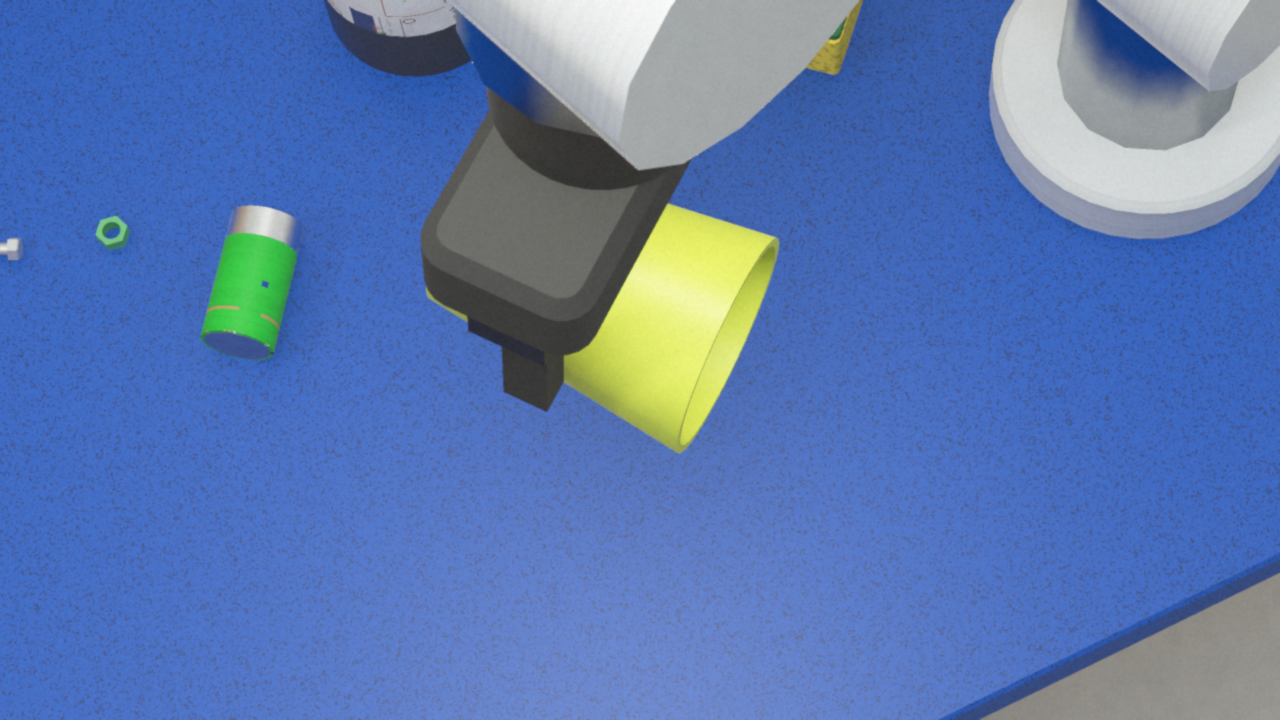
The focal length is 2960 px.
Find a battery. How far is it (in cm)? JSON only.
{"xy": [252, 282], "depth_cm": 129.7}
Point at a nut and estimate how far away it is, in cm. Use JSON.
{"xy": [109, 225], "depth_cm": 134.3}
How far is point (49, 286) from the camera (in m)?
1.34
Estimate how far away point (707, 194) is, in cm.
133.6
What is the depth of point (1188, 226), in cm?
130.5
